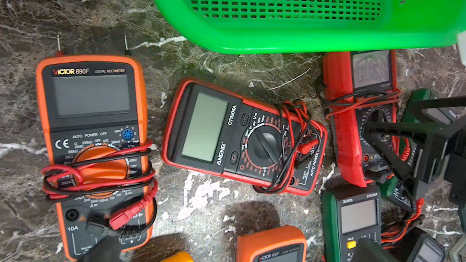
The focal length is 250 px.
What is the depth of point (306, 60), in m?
0.321
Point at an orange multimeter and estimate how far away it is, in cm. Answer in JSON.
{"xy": [91, 97], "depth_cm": 20.6}
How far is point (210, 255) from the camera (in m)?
0.296
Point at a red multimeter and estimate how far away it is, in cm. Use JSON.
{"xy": [228, 136], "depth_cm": 25.7}
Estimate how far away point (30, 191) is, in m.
0.230
